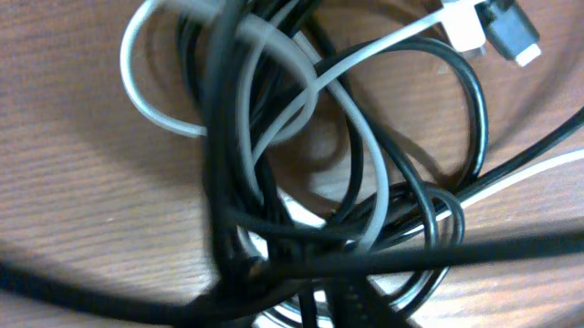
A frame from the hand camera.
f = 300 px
lens-to-spot at pixel (356,16) distance: 11 cm.
the spot at pixel (187,261) z-depth: 13 cm.
the spot at pixel (128,87) distance from lens: 11 cm.
the spot at pixel (14,281) depth estimate: 12 cm.
the spot at pixel (109,296) depth (from camera): 13 cm.
the spot at pixel (336,204) distance from the spot at pixel (109,296): 11 cm.
d(the spot at pixel (128,87), the spot at pixel (187,261)): 7 cm.
